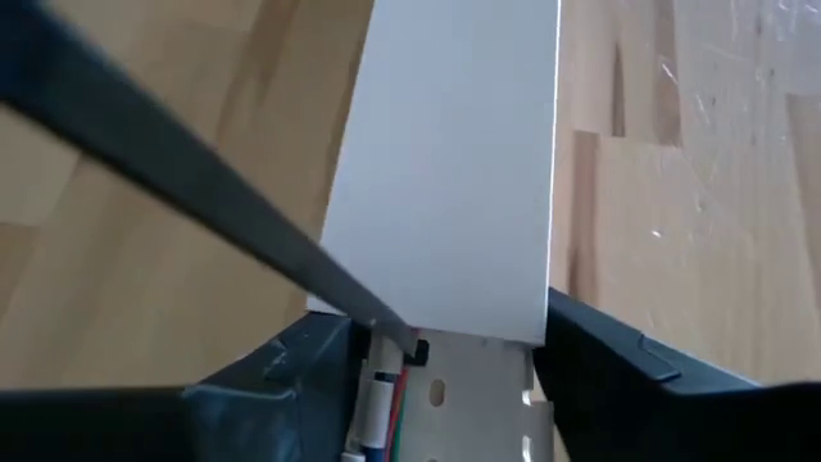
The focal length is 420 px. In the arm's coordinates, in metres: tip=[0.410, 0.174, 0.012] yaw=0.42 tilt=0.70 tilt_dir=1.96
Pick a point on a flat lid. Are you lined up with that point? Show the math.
Flat lid: pixel (448, 167)
Spot straight below the gripper: (450, 303)
Error right in the image ≈ -0.003 m
Error up in the image ≈ 0.029 m
Image right, in the arm's axes = (cos(yaw), sin(yaw)) = (cos(0.42), sin(0.42)) = (0.913, 0.408)
Image up, in the arm's axes = (-sin(yaw), cos(yaw)) = (-0.408, 0.913)
Move = error right × image right + error up × image up = -0.003 × (0.913, 0.408) + 0.029 × (-0.408, 0.913) = (-0.015, 0.025) m
New position = tip + move = (0.410, 0.174) + (-0.015, 0.025) = (0.395, 0.199) m
Distance to move = √((-0.015)² + 0.025²) = 0.029 m
Lined up (within 0.02 m)? 0.029 ≥ 0.02, so no
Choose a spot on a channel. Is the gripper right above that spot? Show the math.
Channel: pixel (521, 398)
Spot straight below the gripper: (450, 303)
Error right in the image ≈ 0.013 m
Error up in the image ≈ -0.022 m
Image right, in the arm's axes = (cos(yaw), sin(yaw)) = (cos(0.42), sin(0.42)) = (0.913, 0.408)
Image up, in the arm's axes = (-sin(yaw), cos(yaw)) = (-0.408, 0.913)
Move = error right × image right + error up × image up = 0.013 × (0.913, 0.408) + (-0.022) × (-0.408, 0.913) = (0.021, -0.015) m
New position = tip + move = (0.410, 0.174) + (0.021, -0.015) = (0.431, 0.159) m
Distance to move = √(0.021² + (-0.015)²) = 0.026 m
Lined up (within 0.02 m)? 0.026 ≥ 0.02, so no
